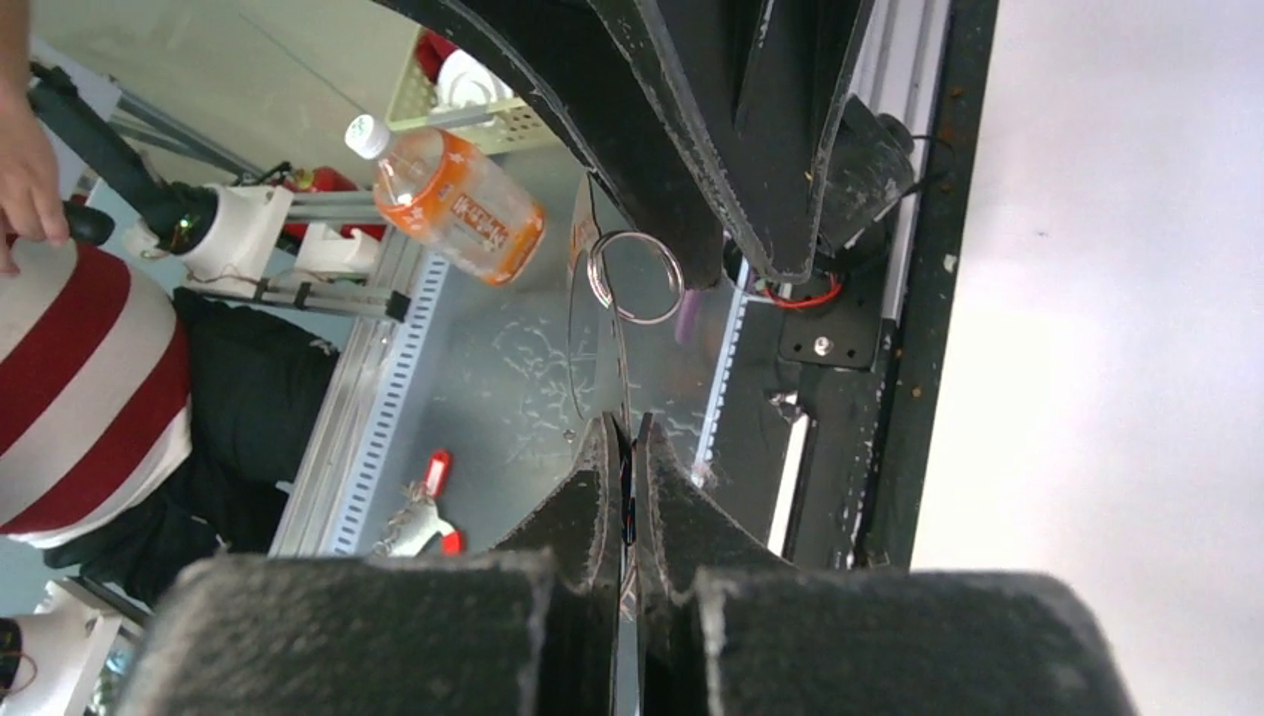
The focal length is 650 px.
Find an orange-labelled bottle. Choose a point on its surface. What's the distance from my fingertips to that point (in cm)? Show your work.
Where the fingertips would meet: at (630, 431), depth: about 14.9 cm
Orange-labelled bottle: at (449, 197), depth: about 53.8 cm
Ahead = object depth - fingertip depth = 53.8 - 14.9 = 38.9 cm
Right of the fingertips: about -15.6 cm
Down from the fingertips: about -15.2 cm
Straight-line distance = sqrt(ahead^2 + right^2 + down^2) = sqrt(38.9^2 + (-15.6)^2 + (-15.2)^2) = 44.6 cm
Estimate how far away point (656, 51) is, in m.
0.12
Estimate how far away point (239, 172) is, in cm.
192.8
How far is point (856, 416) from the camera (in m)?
0.46
